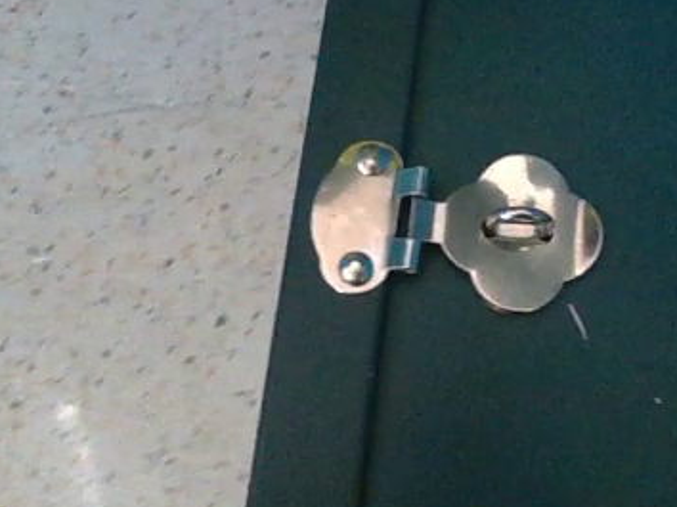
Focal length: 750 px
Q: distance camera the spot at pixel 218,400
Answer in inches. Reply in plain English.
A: In this image, the depth of the spot at pixel 218,400 is roughly 9.4 in.
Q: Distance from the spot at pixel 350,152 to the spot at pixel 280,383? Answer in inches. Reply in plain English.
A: The spot at pixel 350,152 lies at a distance from the spot at pixel 280,383 of about 1.4 in.
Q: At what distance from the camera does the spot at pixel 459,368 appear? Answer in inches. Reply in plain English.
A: The spot at pixel 459,368 is at a depth of 4.1 in.
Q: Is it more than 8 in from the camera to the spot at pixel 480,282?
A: nope
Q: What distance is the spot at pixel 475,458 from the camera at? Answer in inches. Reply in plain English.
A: The distance between the lens and the spot at pixel 475,458 is 4.0 in.
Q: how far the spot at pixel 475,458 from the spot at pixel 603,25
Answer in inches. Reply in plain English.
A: The spot at pixel 475,458 and the spot at pixel 603,25 are 2.7 in apart.
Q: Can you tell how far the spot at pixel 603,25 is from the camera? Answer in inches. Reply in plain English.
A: From where the picture was taken, the spot at pixel 603,25 is about 4.4 in away.
